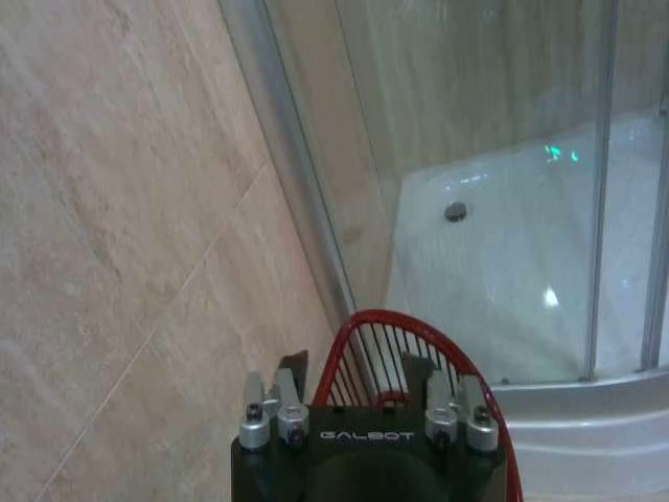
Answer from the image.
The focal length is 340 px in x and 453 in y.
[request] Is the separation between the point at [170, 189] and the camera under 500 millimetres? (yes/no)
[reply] yes
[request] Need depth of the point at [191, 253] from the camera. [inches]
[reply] 11.4
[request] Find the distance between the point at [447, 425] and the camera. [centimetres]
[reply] 12.0
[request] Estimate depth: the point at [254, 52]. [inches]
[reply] 14.7
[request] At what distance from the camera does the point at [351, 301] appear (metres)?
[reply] 0.498
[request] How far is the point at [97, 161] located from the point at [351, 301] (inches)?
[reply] 13.4
